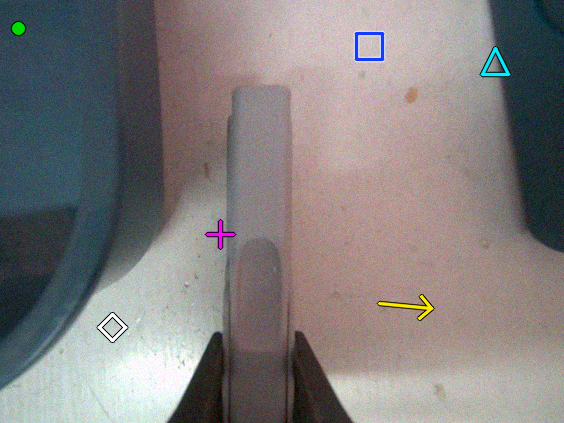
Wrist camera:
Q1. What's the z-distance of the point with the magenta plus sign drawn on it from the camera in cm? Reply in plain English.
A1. Roughly 11.6 cm.

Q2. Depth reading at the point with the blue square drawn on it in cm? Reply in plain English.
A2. The depth is 12.5 cm.

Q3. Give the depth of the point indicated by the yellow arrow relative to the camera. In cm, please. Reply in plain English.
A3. About 12.3 cm.

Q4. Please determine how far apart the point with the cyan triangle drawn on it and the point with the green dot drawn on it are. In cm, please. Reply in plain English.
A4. I'd say 23.5 cm.

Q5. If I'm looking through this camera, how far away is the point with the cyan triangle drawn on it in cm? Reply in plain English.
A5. It's about 13.0 cm away.

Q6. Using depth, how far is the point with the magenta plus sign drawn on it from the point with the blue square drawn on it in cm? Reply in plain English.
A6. Somewhere around 11.7 cm.

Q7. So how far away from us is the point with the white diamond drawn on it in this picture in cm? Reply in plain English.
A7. Approximately 11.1 cm.

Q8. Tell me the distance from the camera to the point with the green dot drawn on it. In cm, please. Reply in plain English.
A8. The camera is 10.2 cm from the point with the green dot drawn on it.

